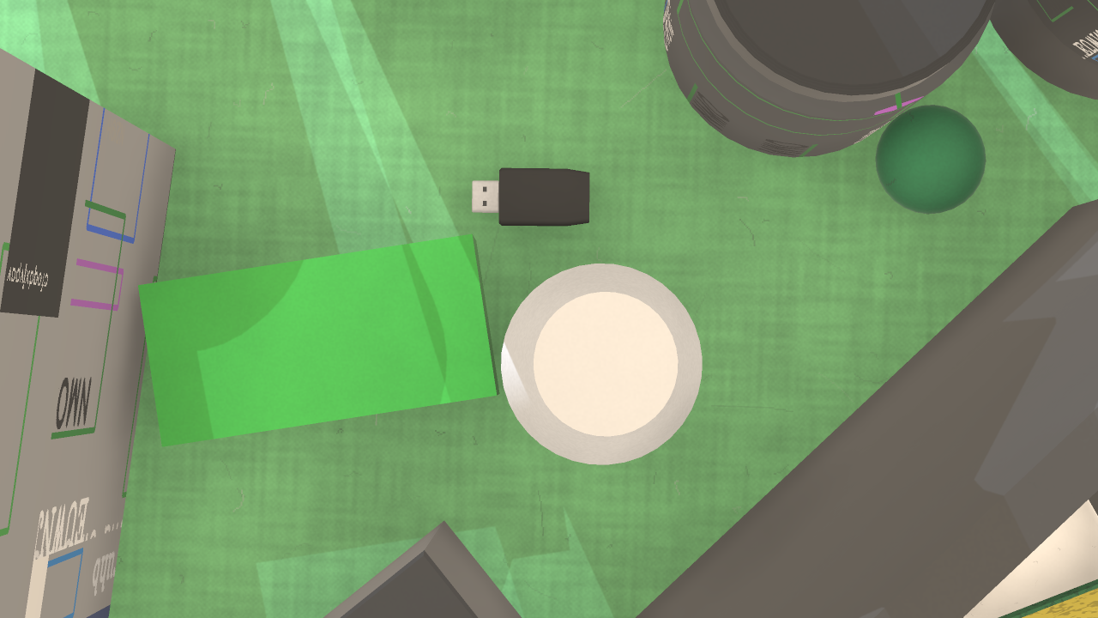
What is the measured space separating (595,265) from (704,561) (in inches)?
3.96

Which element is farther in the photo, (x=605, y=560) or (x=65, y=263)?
(x=605, y=560)

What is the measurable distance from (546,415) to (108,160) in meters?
0.114

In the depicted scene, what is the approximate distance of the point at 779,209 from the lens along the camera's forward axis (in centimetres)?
54.9

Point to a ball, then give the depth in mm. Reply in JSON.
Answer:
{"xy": [930, 159], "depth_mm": 522}

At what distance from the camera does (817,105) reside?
456 millimetres

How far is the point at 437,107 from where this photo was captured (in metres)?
0.550

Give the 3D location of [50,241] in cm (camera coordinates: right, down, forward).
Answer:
(-10.2, -1.4, 42.9)

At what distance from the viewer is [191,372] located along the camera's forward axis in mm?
519

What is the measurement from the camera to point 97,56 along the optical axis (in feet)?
1.805

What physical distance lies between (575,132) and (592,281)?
97 millimetres

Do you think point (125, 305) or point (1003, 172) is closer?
point (125, 305)

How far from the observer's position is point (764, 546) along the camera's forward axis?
475mm

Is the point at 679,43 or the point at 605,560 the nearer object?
the point at 679,43

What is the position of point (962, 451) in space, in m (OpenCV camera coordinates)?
(0.076, 0.026, 0.385)

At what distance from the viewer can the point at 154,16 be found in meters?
0.550

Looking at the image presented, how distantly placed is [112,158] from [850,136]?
0.174 metres

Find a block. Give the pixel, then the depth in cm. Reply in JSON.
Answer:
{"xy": [318, 340], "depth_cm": 51.9}

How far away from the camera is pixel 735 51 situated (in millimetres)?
455
